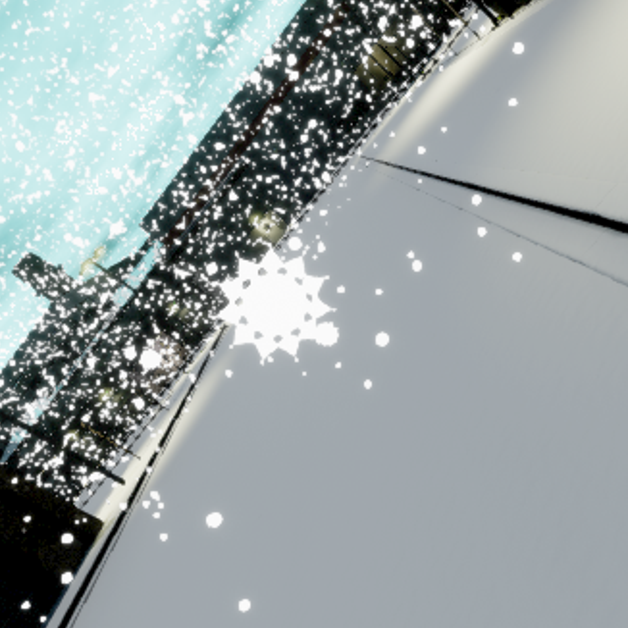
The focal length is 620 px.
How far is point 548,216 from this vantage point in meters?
6.73

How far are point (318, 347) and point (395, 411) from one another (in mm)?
6387

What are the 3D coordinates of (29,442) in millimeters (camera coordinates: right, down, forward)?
(-28579, 13612, 69792)

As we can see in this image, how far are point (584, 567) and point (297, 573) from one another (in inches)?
160

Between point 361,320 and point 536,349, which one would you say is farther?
point 361,320

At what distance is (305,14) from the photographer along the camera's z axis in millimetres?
58668

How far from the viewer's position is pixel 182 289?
2567 inches

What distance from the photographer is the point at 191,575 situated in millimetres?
10319

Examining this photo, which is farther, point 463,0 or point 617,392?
point 463,0

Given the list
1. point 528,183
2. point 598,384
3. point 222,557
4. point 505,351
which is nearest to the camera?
point 598,384

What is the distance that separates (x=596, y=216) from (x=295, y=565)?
15.8ft

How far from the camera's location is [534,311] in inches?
223

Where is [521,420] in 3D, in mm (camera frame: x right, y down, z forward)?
(1647, 851, 4629)

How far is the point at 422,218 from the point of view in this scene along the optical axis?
13.0 meters

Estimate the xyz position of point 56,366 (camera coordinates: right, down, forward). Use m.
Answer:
(-26.16, 5.91, 70.81)

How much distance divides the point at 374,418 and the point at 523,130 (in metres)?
5.24

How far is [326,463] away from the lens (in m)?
8.12

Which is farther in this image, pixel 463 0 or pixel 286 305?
pixel 463 0

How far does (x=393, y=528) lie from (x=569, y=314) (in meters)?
2.44

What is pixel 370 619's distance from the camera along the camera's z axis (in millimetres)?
4706

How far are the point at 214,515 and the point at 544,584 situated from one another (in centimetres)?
372

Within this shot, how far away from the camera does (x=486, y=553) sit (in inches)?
155

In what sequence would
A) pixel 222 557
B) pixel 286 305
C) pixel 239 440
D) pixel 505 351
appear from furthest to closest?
pixel 239 440 → pixel 222 557 → pixel 505 351 → pixel 286 305
